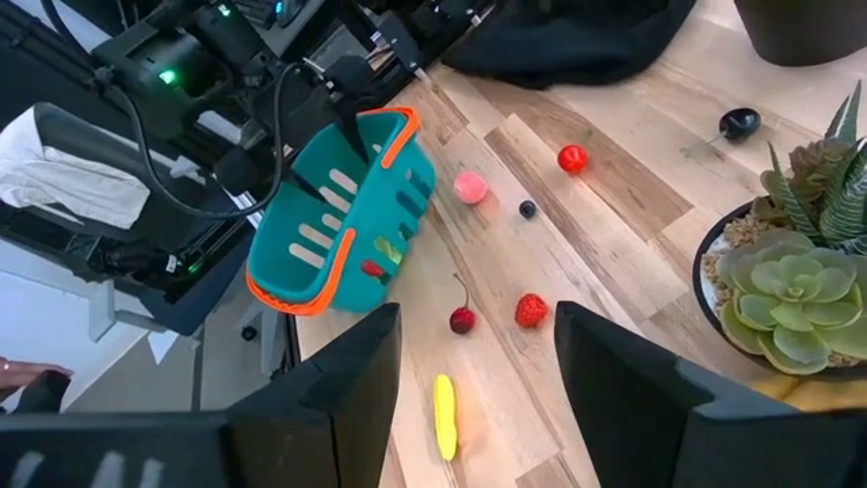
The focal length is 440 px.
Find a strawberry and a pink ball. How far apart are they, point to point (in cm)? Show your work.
Strawberry: pixel (531, 311), depth ≈ 34.5 cm
Pink ball: pixel (470, 187), depth ≈ 44.6 cm
Difference in the image plane ≈ 11.8 cm
Depth difference = 44.6 - 34.5 = 10.1 cm
Total distance = √(difference in the image plane² + depth difference²) = √(11.8² + 10.1²) = 15.5 cm
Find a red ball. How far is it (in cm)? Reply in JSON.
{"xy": [573, 155], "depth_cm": 39.2}
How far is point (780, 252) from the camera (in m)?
0.211
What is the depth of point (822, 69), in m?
0.319
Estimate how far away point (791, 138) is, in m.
0.309
